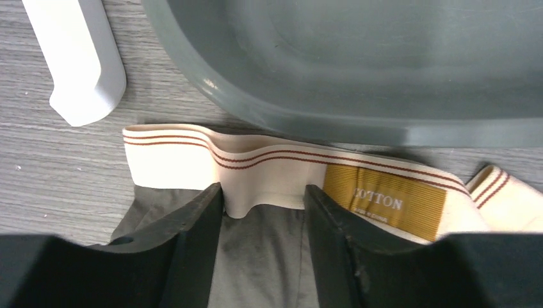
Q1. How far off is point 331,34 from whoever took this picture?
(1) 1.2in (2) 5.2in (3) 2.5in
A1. (2)

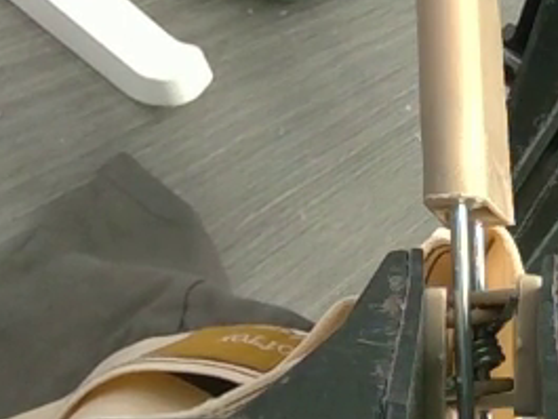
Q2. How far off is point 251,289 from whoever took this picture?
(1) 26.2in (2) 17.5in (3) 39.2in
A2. (2)

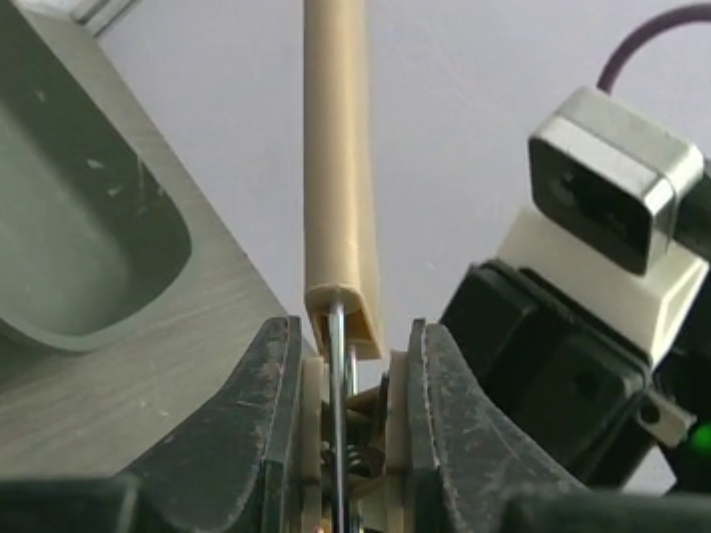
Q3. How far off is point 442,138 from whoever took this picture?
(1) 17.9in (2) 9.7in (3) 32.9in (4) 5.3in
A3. (3)

